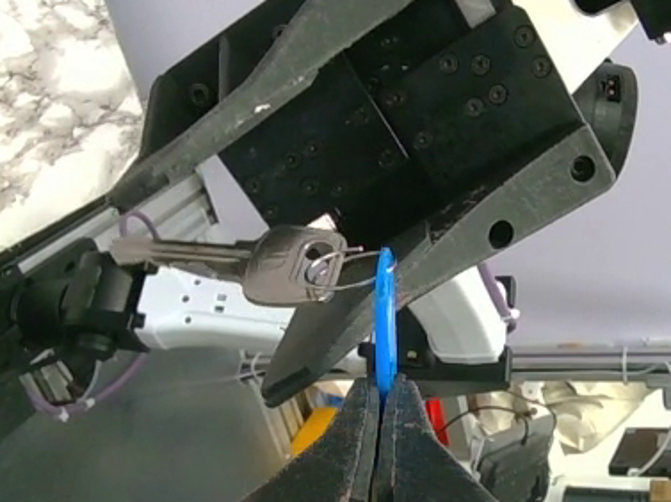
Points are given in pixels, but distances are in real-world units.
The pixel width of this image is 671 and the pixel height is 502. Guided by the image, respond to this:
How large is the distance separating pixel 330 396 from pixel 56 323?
2.008 feet

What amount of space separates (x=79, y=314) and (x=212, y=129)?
48.9 cm

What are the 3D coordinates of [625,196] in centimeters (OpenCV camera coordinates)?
(30.9, -5.8, 71.9)

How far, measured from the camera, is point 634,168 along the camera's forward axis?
0.703 m

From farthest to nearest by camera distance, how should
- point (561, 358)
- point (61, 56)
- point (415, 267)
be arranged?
point (561, 358) → point (61, 56) → point (415, 267)

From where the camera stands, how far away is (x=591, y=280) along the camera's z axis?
0.775 m

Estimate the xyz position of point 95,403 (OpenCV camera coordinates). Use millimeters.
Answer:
(-249, 160, 750)

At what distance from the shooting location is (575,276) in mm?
780

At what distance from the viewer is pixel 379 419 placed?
115 mm

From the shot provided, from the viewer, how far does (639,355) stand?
0.765 metres

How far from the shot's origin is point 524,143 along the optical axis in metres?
0.211

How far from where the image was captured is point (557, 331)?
82.1 cm

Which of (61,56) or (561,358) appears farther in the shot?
(561,358)

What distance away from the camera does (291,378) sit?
16.2cm

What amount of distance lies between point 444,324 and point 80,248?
436mm

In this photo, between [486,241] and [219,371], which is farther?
[219,371]

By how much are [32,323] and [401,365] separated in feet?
1.131

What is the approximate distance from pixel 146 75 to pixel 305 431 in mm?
578

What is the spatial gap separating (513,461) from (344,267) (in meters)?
0.701

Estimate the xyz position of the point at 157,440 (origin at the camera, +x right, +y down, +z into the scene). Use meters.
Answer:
(-0.207, 0.223, 0.829)

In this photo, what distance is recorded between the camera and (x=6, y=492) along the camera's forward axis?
650 mm

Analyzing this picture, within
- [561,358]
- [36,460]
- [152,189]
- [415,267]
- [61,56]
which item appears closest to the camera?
[152,189]

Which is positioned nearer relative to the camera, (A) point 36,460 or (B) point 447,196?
(B) point 447,196
